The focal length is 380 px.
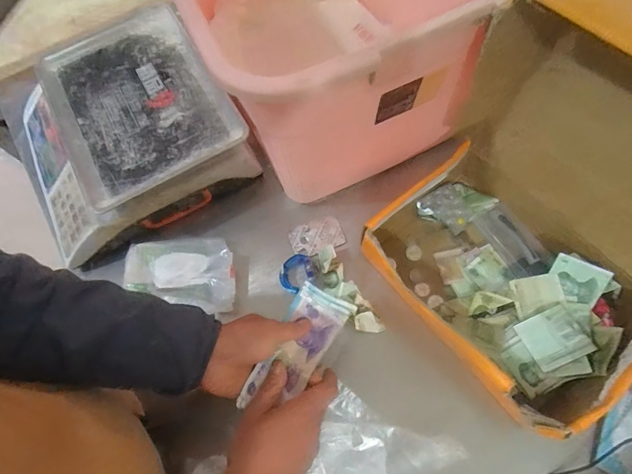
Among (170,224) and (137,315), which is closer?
(137,315)

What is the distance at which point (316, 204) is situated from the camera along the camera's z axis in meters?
0.616

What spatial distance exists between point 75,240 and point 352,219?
16.62 inches

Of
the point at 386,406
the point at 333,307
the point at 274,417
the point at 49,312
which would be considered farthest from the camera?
the point at 386,406

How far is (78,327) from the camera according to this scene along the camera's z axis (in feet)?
1.038

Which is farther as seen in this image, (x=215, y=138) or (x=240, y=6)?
(x=240, y=6)

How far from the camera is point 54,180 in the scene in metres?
0.610

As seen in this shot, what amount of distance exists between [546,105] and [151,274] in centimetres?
56.6

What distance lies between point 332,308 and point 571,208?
30.5 cm

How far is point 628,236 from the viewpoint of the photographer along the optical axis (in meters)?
0.417

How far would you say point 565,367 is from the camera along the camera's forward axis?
1.500 feet

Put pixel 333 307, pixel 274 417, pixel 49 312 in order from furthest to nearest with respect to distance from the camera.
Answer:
pixel 333 307
pixel 274 417
pixel 49 312

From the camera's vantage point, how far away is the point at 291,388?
0.400 metres

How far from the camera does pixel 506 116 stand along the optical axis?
0.474m

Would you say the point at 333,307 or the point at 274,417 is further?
the point at 333,307

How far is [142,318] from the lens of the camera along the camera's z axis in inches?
13.24

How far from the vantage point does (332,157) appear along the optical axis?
519 mm

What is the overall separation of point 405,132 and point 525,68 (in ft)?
0.539

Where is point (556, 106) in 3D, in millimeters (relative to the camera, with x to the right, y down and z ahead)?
(271, -147, 425)

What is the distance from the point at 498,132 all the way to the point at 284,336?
1.216ft

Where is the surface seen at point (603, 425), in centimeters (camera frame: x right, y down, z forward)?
(35.5, 23.3, 46.5)

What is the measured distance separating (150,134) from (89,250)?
192mm

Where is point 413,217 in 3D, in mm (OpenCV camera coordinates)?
(155, -30, 596)
